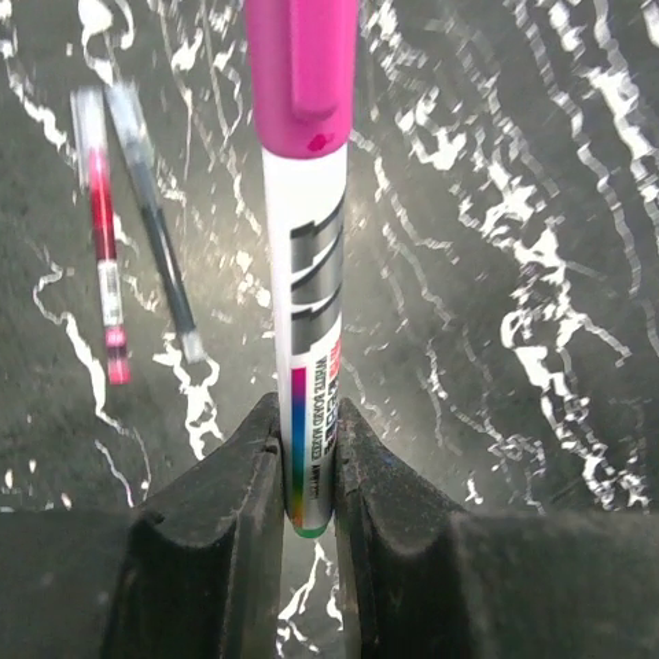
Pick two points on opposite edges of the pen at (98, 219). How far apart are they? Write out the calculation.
Physical span: about 14.5 cm
Opposite edges: (86, 88), (114, 383)
Span in pixels = sqrt((114 - 86)^2 + (383 - 88)^2) = 296 px
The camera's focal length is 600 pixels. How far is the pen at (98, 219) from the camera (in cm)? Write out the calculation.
Distance = focal length * physical span / span in pixels = 600 * 14.5 / 296 = 29.4 cm
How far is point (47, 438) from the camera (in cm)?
28.3
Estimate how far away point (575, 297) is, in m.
0.362
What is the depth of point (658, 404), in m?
0.375
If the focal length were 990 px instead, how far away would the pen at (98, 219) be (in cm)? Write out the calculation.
Distance = focal length * physical span / span in pixels = 990 * 14.5 / 296 = 48.5 cm
